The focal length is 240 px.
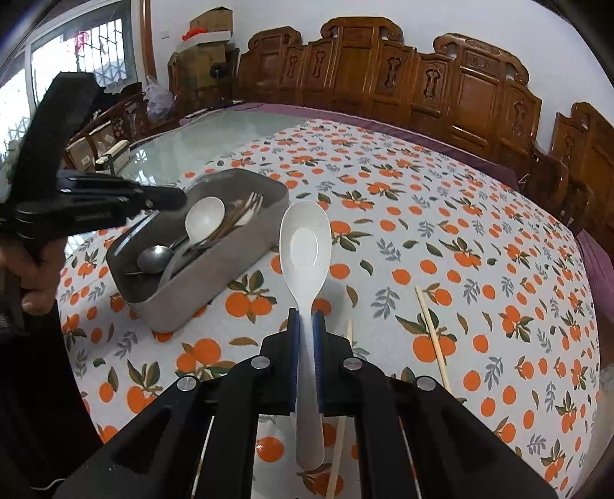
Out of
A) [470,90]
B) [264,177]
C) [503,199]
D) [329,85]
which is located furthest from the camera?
[329,85]

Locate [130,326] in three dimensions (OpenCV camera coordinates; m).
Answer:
(-0.186, 0.071, 0.194)

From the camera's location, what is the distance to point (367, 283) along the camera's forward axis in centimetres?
23.4

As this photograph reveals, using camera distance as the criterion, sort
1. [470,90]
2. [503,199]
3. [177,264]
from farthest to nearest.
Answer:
[470,90] → [503,199] → [177,264]

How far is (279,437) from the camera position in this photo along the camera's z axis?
138 mm

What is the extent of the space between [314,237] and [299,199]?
7.77 inches

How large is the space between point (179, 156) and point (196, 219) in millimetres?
377

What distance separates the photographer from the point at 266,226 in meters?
0.243

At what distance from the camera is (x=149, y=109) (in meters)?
1.281

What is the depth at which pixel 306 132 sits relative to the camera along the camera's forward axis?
21.99 inches

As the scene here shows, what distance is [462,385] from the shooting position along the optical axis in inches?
6.02

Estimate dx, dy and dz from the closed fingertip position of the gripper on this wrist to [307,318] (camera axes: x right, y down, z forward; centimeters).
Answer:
(0.0, -0.5, -0.6)

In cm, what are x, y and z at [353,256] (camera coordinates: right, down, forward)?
(5.3, -0.3, 25.9)

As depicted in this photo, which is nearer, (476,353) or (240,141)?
(476,353)

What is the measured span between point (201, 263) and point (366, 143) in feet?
1.594

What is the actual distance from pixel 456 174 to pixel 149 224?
0.572 metres

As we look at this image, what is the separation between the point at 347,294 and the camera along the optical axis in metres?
0.226

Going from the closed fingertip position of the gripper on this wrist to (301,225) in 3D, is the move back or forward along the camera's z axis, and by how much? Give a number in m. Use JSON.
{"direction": "forward", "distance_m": 0.030}

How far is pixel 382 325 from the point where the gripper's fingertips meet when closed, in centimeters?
10.2

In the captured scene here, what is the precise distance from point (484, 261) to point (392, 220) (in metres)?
0.144

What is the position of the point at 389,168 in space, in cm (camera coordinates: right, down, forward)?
(16.3, -17.5, 41.5)

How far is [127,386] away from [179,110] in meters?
1.921

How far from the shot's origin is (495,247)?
10.56 inches

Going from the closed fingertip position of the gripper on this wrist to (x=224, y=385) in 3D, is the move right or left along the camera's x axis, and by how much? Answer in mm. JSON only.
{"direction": "left", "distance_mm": 27}

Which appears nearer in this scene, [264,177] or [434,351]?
[434,351]

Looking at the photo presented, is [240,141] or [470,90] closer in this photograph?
[240,141]

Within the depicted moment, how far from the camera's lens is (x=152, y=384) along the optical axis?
0.515 feet
